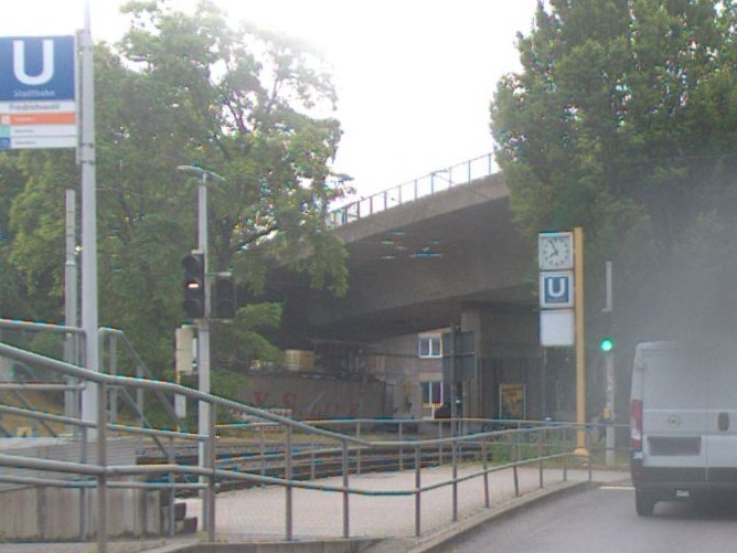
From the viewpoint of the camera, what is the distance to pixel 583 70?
1518 inches

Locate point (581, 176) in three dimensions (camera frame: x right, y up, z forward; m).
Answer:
(4.64, 2.11, 38.85)

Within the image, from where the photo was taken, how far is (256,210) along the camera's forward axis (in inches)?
2607

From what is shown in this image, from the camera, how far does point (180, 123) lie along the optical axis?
68.1m

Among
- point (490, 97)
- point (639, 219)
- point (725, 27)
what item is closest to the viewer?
point (639, 219)

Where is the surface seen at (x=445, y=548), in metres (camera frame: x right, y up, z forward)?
(0.74, -2.50, 17.25)

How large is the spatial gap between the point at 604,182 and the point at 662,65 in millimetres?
3787

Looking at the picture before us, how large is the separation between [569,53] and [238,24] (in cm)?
3172

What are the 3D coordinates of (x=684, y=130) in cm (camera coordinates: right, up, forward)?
(698, 310, 3920)

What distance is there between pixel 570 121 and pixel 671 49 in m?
3.08

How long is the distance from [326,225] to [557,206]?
1297 inches

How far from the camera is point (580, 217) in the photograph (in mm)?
40083

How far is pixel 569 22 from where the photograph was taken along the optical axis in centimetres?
3996

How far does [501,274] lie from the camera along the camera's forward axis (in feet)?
252

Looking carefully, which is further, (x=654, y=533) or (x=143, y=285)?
(x=143, y=285)

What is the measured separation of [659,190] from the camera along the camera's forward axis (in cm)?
4131

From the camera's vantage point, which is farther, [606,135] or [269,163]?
[269,163]

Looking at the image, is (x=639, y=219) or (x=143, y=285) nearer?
(x=639, y=219)

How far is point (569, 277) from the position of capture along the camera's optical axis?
3778 centimetres

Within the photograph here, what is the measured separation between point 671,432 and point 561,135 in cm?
1945

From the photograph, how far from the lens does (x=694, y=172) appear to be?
39576 mm

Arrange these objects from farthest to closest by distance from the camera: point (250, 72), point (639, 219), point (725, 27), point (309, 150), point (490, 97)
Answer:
point (250, 72), point (309, 150), point (725, 27), point (490, 97), point (639, 219)

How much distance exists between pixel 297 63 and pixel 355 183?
602 centimetres
